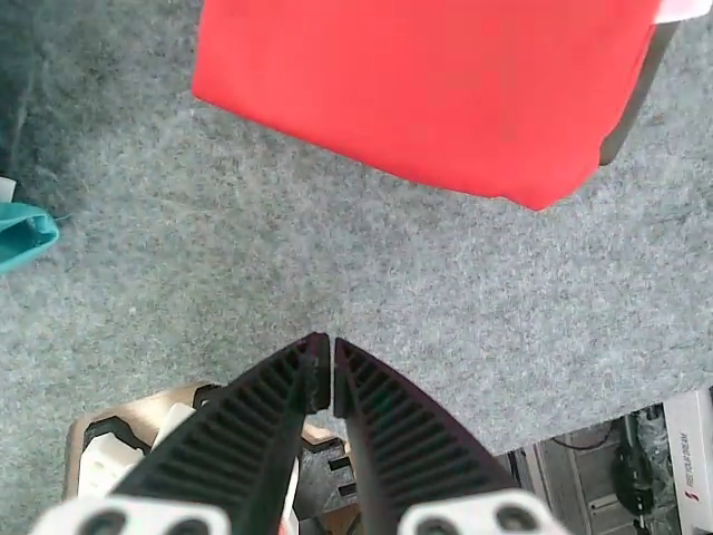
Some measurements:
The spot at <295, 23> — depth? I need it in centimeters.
Depth: 16.8 cm.

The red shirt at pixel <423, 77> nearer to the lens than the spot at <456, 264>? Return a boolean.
True

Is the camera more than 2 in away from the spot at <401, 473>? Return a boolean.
True

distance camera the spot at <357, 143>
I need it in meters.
0.182 m from the camera.

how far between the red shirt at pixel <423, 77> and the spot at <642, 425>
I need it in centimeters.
roughly 116.0 cm

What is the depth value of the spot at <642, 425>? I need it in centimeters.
It's roughly 109.3 cm from the lens.

